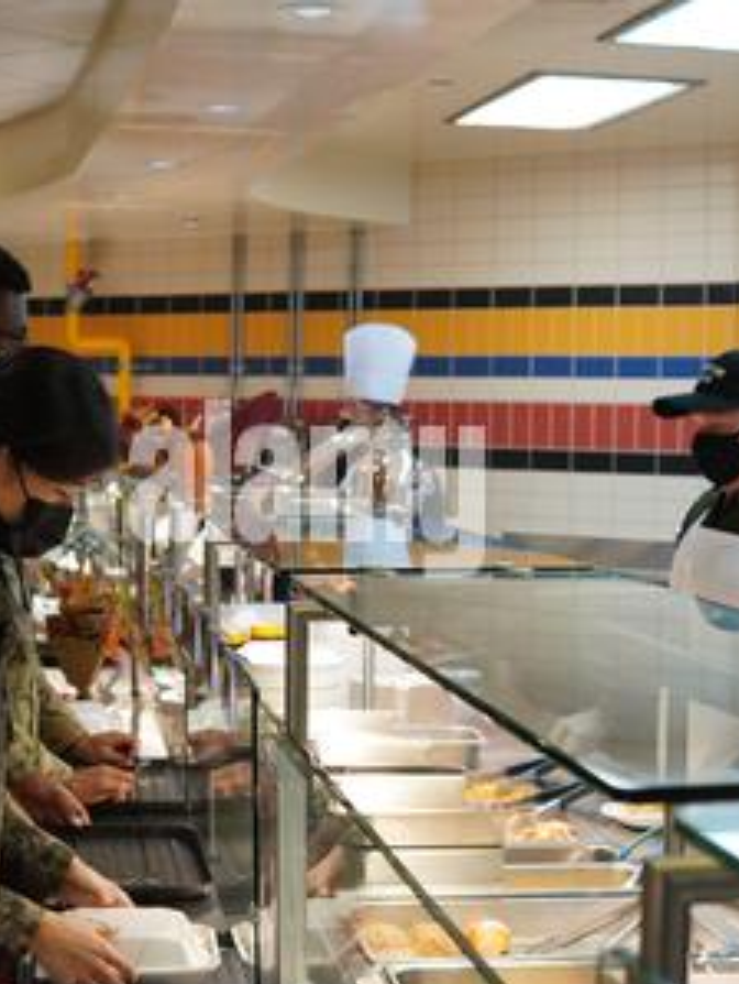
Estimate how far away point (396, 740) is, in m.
2.709
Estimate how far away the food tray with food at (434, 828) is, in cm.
246.5
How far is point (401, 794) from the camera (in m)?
2.561
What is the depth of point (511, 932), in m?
2.059
